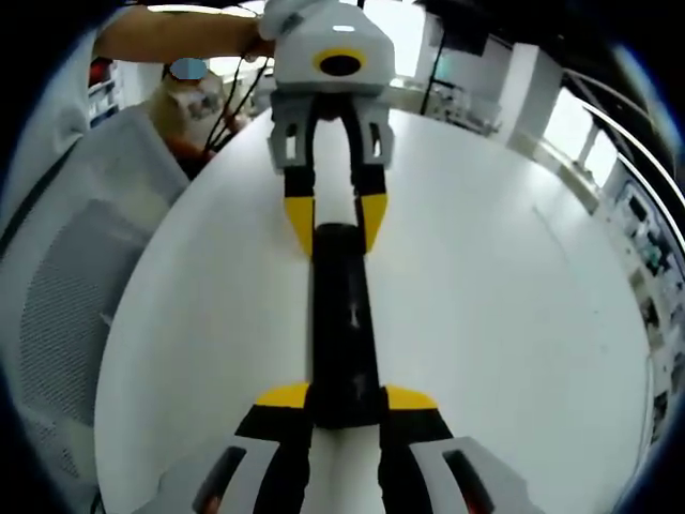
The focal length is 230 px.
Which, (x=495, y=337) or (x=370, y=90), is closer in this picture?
(x=370, y=90)

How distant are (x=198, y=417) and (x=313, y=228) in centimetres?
15.7

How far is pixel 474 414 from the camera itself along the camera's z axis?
0.12 m

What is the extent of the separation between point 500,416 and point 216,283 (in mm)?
243

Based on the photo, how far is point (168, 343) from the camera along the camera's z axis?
0.12m

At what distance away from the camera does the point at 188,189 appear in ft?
0.76

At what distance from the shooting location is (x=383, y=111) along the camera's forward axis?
0.448 feet

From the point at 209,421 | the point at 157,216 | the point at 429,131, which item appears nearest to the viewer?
the point at 209,421

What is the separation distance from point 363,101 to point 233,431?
238 millimetres

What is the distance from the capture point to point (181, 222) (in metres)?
0.20

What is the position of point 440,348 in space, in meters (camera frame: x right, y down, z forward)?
(0.069, 0.053, 0.146)

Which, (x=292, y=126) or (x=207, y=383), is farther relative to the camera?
(x=292, y=126)

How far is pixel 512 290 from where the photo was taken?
18.4 centimetres

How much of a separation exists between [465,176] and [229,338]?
396 millimetres

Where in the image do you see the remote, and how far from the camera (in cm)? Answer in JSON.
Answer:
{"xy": [343, 321], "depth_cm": 13.3}

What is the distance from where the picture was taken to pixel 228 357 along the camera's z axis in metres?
0.13

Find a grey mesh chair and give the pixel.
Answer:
[63, 300]

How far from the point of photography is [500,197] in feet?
0.98

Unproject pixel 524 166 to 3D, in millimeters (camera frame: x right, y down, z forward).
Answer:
(584, -349, 491)
